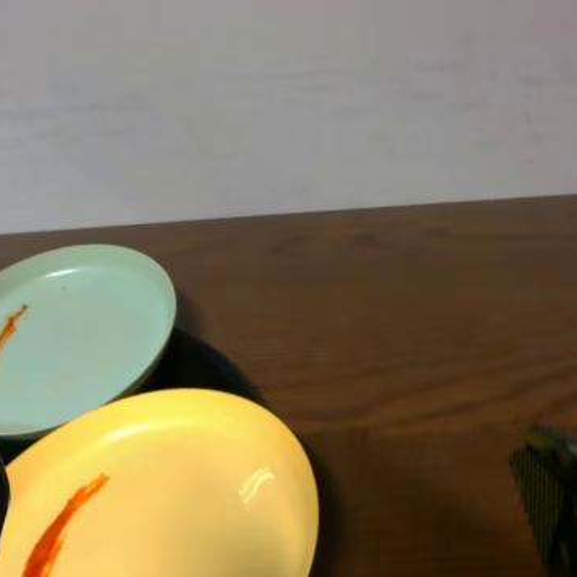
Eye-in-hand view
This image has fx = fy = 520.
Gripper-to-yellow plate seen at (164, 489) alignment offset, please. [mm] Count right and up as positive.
(-44, -139)
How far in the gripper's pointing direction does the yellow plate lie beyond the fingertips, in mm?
132
